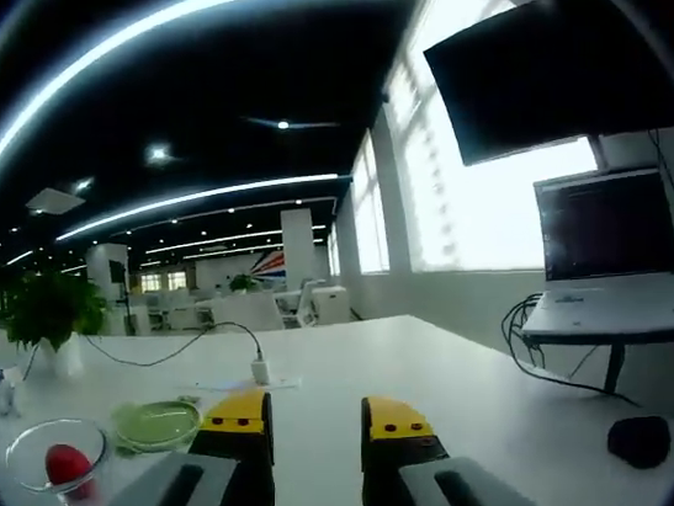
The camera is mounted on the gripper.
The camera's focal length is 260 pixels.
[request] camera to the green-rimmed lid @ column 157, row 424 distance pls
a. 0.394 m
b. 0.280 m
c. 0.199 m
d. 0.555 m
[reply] b
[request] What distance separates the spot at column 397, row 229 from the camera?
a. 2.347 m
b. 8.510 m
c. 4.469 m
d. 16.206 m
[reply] a
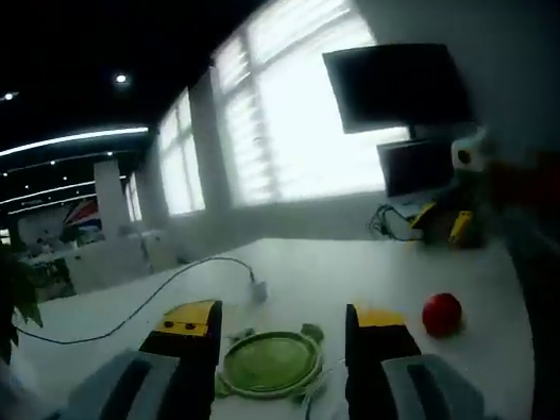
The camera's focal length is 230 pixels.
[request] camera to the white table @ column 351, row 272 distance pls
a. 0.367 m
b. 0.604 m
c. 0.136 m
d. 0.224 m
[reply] b
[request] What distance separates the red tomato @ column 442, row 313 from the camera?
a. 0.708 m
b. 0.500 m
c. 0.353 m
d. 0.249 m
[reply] d
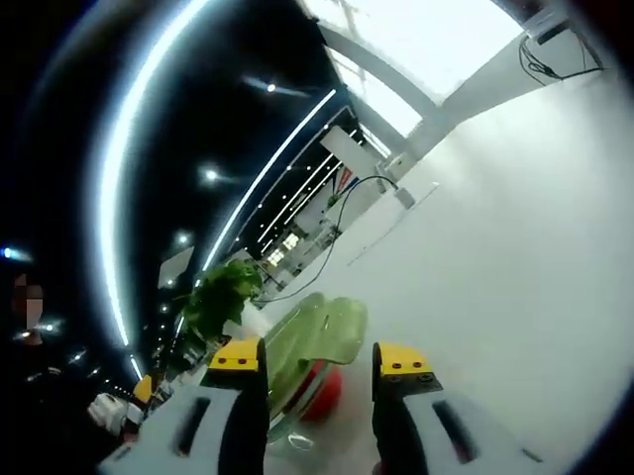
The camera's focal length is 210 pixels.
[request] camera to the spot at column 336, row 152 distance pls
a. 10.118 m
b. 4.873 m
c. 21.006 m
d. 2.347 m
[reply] b
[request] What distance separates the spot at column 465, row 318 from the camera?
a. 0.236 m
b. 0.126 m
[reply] b
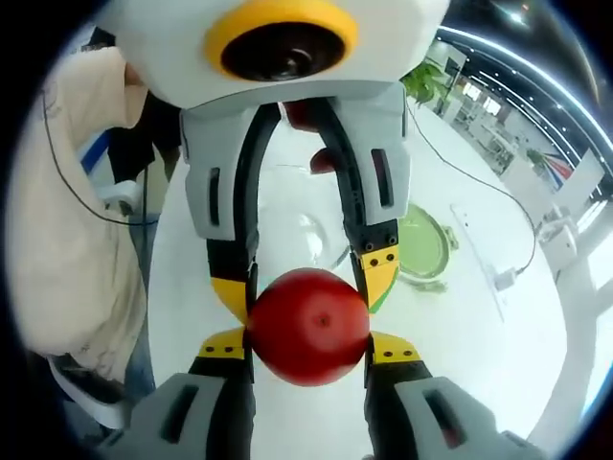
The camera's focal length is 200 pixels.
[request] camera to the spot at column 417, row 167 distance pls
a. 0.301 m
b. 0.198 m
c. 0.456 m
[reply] c
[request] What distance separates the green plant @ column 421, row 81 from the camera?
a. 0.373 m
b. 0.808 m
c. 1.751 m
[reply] a
